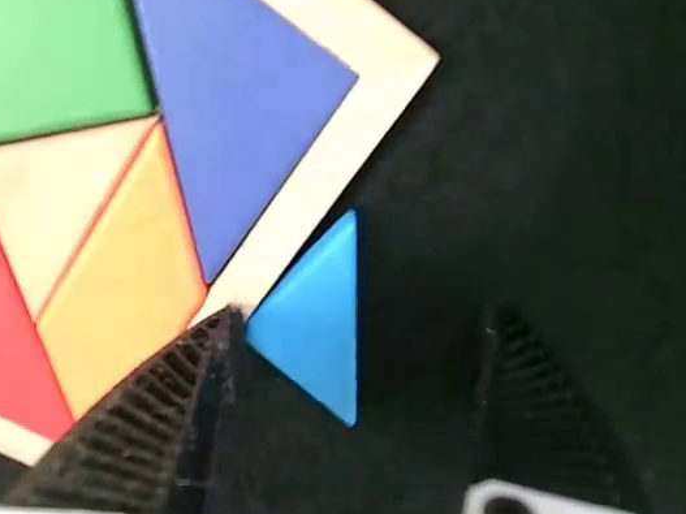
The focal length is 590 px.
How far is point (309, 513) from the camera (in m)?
0.15
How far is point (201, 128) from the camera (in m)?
0.11
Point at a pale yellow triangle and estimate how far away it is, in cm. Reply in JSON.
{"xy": [44, 186], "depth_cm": 11.2}
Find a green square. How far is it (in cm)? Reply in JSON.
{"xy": [27, 46], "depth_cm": 10.3}
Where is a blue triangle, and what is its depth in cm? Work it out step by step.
Location: (302, 327)
Opposite edges: (250, 318), (356, 318)
Span in the image = 356 - 250 = 106 px
True span ≈ 2.1 cm
Distance from the camera = focal length · true span / span in the image = 590 · 2.1 / 106 = 11.7 cm
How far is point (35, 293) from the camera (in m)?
0.12
